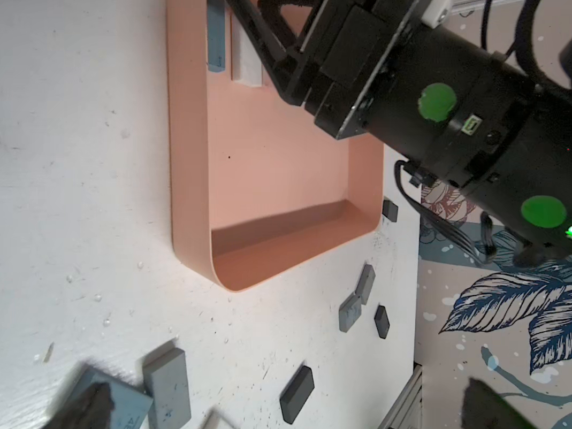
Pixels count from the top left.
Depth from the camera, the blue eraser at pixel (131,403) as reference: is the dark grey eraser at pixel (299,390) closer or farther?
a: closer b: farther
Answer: b
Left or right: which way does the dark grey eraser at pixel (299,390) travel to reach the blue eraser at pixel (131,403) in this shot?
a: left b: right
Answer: a
